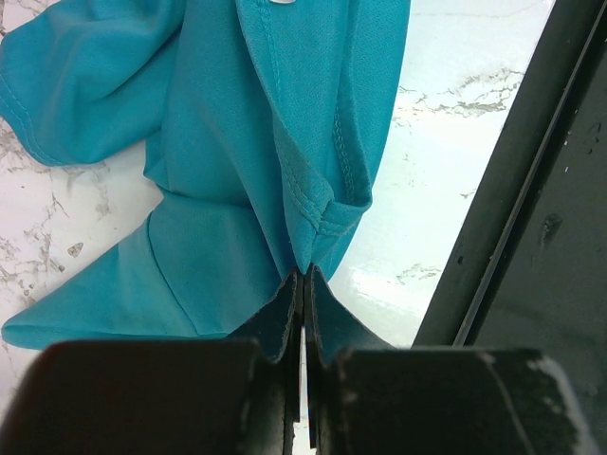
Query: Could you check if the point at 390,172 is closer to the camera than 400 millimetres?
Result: yes
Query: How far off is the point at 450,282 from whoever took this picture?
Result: approximately 229 millimetres
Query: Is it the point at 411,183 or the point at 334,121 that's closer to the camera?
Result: the point at 334,121
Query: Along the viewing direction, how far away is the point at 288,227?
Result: approximately 142 millimetres
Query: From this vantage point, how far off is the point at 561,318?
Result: approximately 224 millimetres
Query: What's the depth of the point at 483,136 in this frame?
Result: approximately 216 millimetres
